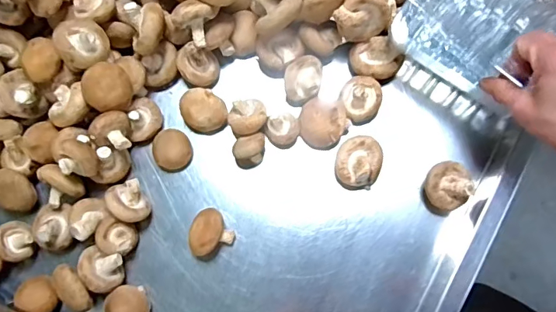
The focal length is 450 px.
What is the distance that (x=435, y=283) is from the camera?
1.623ft

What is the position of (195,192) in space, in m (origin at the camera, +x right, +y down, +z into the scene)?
(-0.095, 0.042, 0.520)

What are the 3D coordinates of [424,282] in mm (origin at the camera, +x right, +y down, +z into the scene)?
(160, 139, 493)

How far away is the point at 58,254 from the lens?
1.695ft

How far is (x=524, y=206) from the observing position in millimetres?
1269

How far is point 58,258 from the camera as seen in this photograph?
51.8 centimetres

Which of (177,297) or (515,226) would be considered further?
(515,226)

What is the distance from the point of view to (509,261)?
1259 mm

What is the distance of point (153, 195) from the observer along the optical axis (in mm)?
526

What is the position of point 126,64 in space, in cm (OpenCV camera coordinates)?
(-16.9, -10.3, 50.2)

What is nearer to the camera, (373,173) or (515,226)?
(373,173)

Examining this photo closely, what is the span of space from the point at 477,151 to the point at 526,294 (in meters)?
0.907

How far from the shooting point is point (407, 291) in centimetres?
49.1

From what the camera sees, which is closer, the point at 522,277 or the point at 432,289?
the point at 432,289

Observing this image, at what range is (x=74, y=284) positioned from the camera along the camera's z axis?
46.4 cm

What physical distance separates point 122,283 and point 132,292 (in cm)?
2.0

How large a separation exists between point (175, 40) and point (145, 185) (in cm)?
17.4

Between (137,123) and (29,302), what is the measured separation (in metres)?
0.220

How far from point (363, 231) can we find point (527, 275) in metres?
0.977

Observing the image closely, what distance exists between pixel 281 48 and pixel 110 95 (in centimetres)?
19.5

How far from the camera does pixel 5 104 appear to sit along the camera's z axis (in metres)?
0.500
